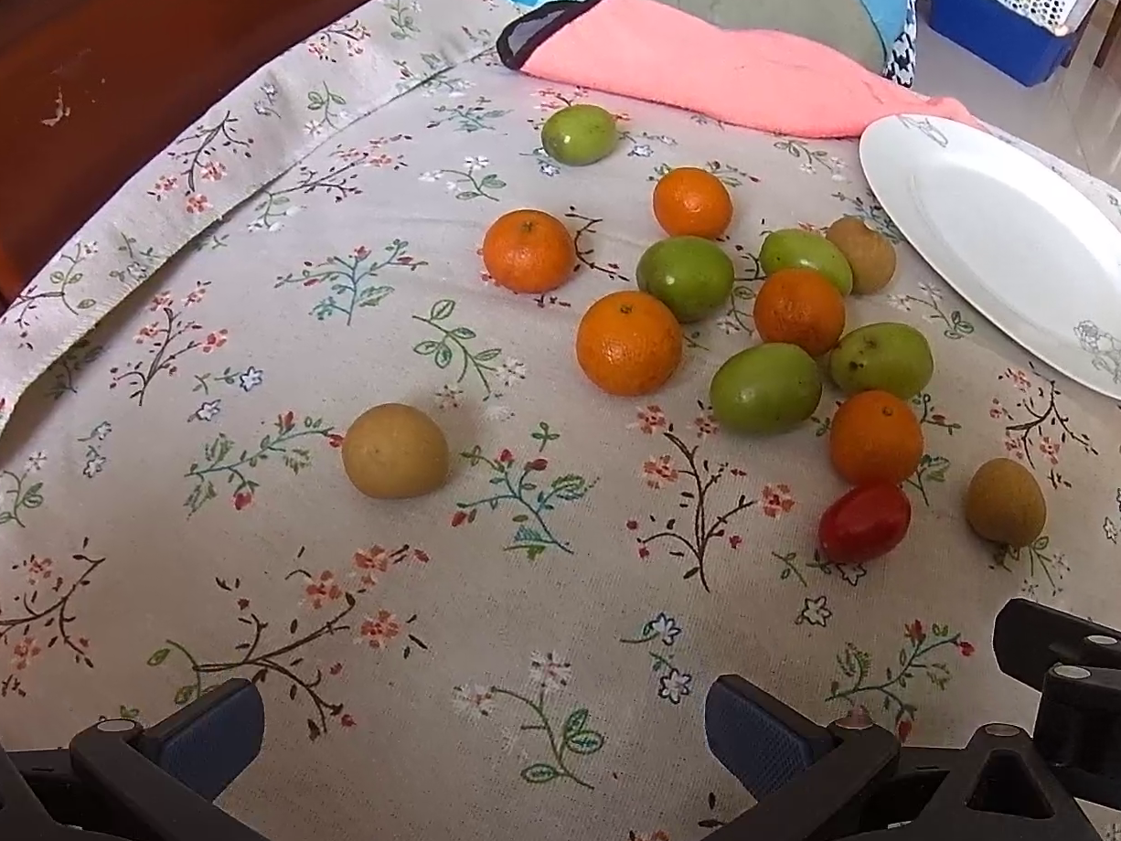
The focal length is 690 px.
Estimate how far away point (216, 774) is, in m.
0.116
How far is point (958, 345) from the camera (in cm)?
21.7
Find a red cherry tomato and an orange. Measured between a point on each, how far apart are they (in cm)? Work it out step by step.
Red cherry tomato: at (869, 520), depth: about 17.3 cm
Orange: at (630, 339), depth: about 19.6 cm
Offset across the image: about 8.5 cm
Depth offset = 19.6 - 17.3 = 2.3 cm
Distance = sqrt(offset across the image^2 + depth offset^2) = sqrt(8.5^2 + 2.3^2) = 8.8 cm
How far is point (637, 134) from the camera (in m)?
0.292
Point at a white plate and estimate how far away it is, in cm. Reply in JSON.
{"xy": [1026, 248], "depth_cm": 24.9}
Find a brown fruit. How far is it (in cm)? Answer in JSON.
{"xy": [869, 248], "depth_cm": 21.5}
